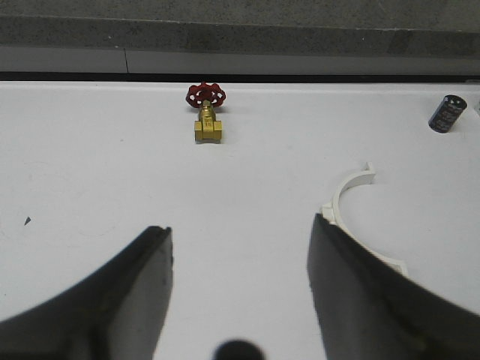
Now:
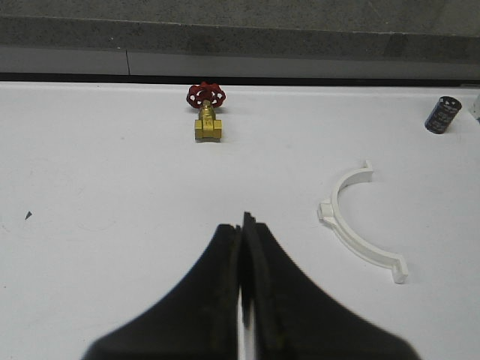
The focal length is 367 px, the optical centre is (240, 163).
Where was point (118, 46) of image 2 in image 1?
[116, 45]
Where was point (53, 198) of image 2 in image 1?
[52, 203]
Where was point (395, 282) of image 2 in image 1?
hidden
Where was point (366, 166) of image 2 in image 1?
[368, 168]
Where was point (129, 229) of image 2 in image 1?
[128, 235]
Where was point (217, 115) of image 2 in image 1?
[218, 114]
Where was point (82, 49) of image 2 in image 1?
[80, 48]
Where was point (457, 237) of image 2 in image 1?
[459, 241]
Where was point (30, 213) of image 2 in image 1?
[29, 219]
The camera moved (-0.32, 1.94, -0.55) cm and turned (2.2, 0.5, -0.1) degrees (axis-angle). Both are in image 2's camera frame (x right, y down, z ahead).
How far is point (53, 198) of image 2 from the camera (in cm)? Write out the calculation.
Same point in image 1: (52, 203)
Lens distortion: small
With the camera's turn undone = (52, 203) rotated by (-2.2, -0.5, 0.1) degrees = (47, 217)
Disparity in y = 217 - 198 = 19 px
Pixels from centre = 217 - 163 = 54 px
Depth = (focal length * move down - pixels from centre * move ahead) / disparity = (367 * 1.94 - 54 * (-0.55)) / 19 = (711.98 - (-29.7)) / 19 = 741.68 / 19 = 39.0 cm
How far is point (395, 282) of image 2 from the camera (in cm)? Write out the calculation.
Same point in image 1: hidden, so can't triangulate
Depth by eye ~ 36.2 cm
